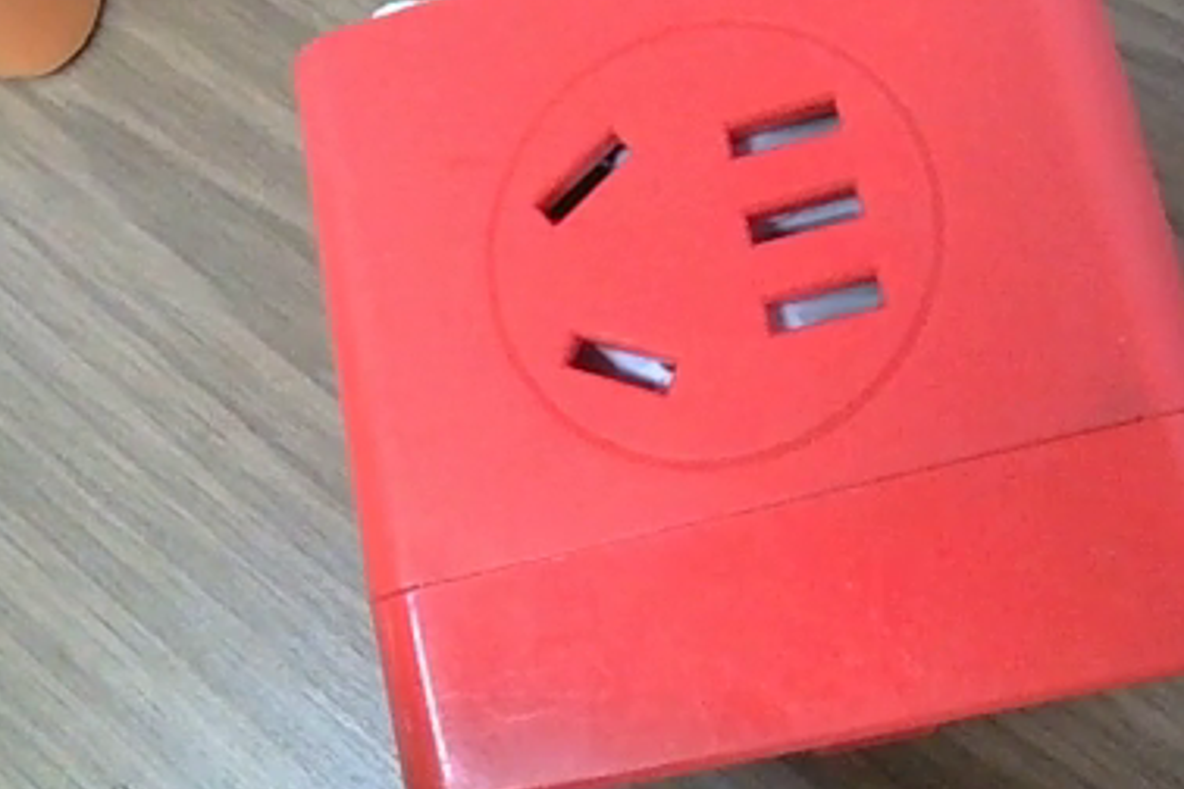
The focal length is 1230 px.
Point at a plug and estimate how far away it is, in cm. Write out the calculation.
Pixel: (781, 389)
Edge pixels: (346, 414), (1165, 231)
Size in the image = √((1165 - 346)² + (414 - 231)²) = 839 px
Physical size ≈ 5.6 cm
Distance from the camera = focal length · physical size / size in the image = 1230 · 5.6 / 839 = 8.2 cm
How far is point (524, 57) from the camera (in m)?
0.09
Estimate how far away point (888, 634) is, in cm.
7.6
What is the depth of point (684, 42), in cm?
8.5
